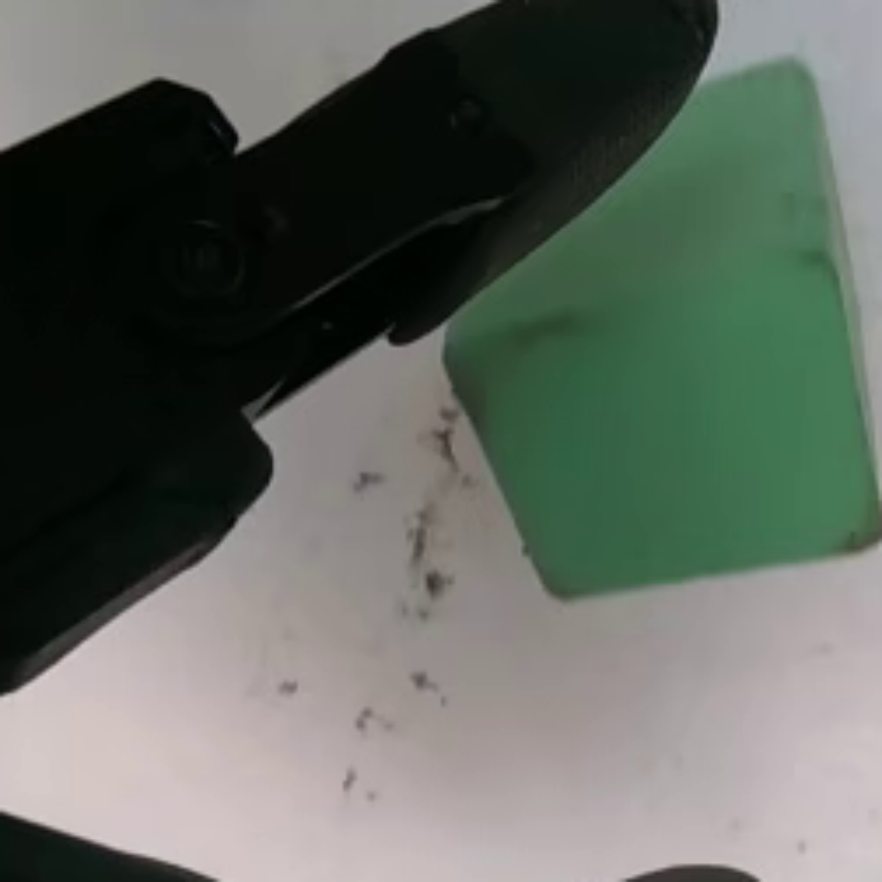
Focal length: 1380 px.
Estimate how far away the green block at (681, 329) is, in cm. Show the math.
Physical size ≈ 4.7 cm
Endpoints: (450, 368), (847, 302)
Size in the image = √((847 - 450)² + (368 - 302)²) = 402 px
Depth = focal length · physical size / size in the image = 1380 · 4.7 / 402 = 16.1 cm
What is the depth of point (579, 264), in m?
0.167
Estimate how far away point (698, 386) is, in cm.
16.7
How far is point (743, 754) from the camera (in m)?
0.293
